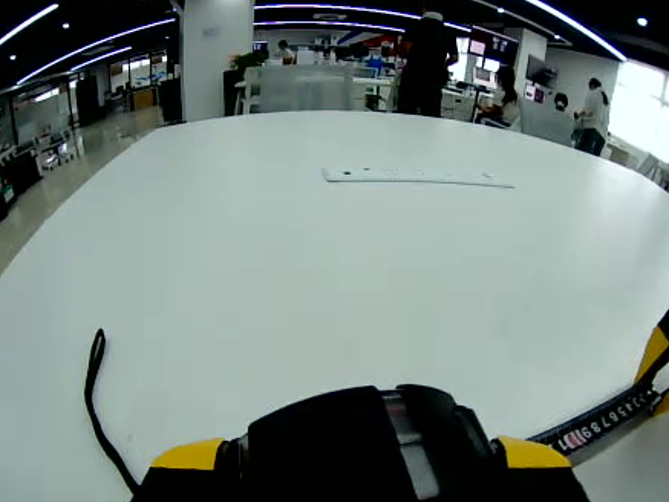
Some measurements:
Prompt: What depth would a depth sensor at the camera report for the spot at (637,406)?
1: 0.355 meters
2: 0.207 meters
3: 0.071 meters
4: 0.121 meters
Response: 4

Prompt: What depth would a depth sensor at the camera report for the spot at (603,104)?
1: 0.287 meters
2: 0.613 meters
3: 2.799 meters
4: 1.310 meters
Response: 3

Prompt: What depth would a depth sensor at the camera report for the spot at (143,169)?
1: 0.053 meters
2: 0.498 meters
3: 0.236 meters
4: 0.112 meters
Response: 2

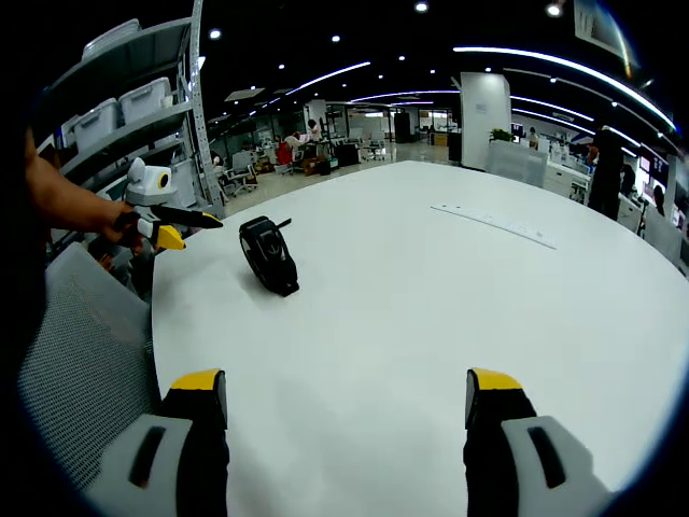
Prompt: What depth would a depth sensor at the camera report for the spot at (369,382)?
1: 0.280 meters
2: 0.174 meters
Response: 2

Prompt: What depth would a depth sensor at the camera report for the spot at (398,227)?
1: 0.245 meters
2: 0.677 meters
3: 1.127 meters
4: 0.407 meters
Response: 4

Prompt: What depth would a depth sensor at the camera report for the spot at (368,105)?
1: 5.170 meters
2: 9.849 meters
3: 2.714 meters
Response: 1

